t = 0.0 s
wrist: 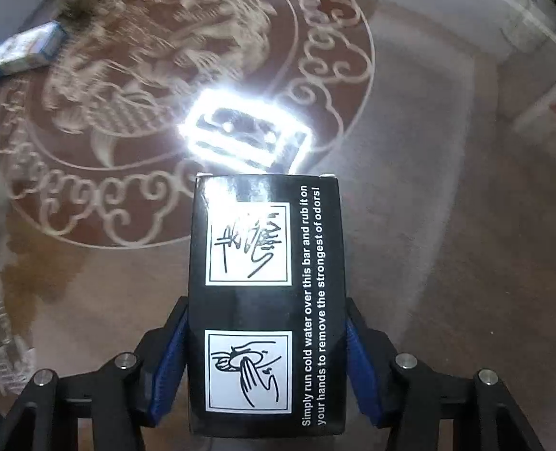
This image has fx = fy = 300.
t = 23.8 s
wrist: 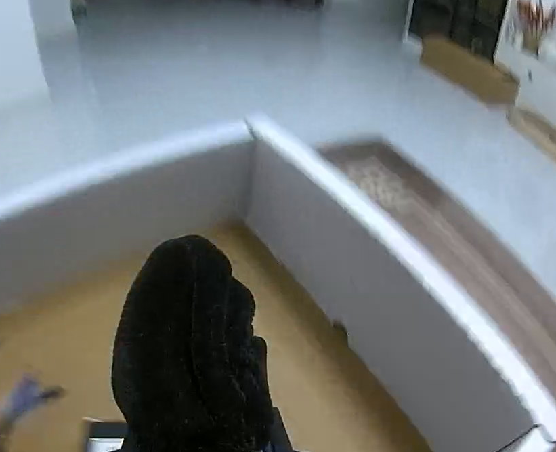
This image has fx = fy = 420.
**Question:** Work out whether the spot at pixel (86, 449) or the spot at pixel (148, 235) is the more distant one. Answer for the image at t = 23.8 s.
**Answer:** the spot at pixel (148, 235)

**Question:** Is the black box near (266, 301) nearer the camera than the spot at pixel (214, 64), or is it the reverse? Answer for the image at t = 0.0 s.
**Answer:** the black box near (266, 301)

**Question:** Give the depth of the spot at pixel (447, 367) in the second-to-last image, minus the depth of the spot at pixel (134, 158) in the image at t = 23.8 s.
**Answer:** -127 mm

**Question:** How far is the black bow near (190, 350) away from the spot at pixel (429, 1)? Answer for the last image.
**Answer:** 3517 mm

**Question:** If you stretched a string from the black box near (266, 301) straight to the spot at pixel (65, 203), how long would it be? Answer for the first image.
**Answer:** 176 mm

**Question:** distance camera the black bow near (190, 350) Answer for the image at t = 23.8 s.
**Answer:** 87 mm

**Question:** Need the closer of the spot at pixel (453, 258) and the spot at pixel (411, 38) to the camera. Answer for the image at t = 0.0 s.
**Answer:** the spot at pixel (453, 258)

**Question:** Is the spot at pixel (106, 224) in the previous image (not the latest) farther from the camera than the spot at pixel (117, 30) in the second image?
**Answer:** no

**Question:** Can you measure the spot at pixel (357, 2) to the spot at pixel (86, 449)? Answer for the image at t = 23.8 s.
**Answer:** 4525 mm

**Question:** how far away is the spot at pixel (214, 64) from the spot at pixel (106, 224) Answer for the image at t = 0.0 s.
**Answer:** 137 mm

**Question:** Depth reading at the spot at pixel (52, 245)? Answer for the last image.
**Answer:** 262 mm

